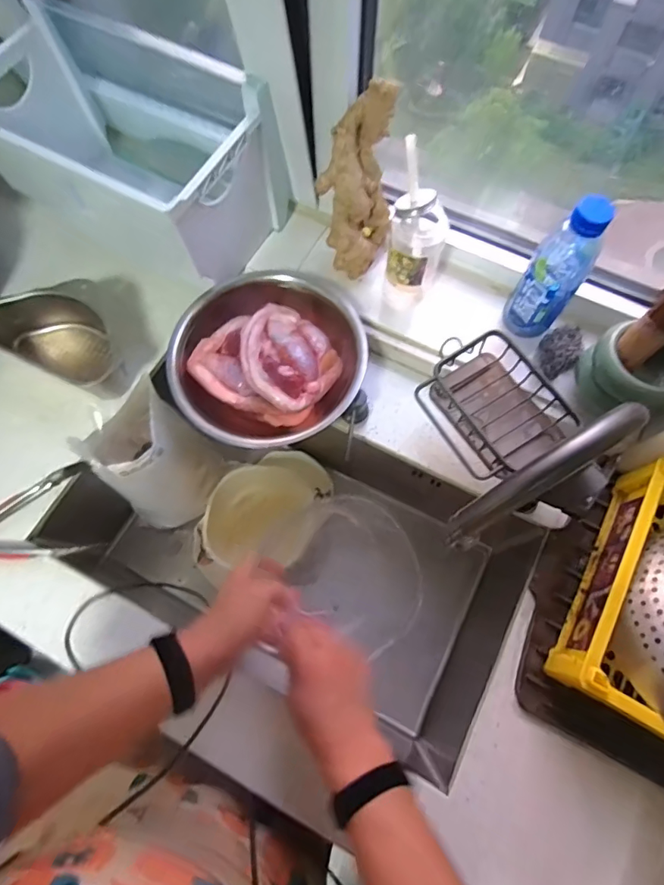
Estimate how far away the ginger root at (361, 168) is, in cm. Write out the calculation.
Edge pixels: (370, 82), (356, 280)
Actual span ≈ 27.0 cm
Span in pixels = √((370 − 356)² + (280 − 82)²) = 198 px
Focal length ≈ 470 px
Depth = focal length × actual span ÷ span in pixels = 470 × 27.0 ÷ 198 = 64.1 cm
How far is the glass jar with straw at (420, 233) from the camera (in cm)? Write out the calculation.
Edge pixels: (415, 135), (399, 310)
Actual span ≈ 23.8 cm
Span in pixels = √((415 − 399)² + (310 − 135)²) = 176 px
Depth = focal length × actual span ÷ span in pixels = 470 × 23.8 ÷ 176 = 63.6 cm
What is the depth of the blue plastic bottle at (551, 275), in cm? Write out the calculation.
Edge pixels: (604, 196), (515, 336)
Actual span ≈ 20.8 cm
Span in pixels = √((604 − 515)² + (336 − 196)²) = 166 px
Depth = focal length × actual span ÷ span in pixels = 470 × 20.8 ÷ 166 = 58.9 cm
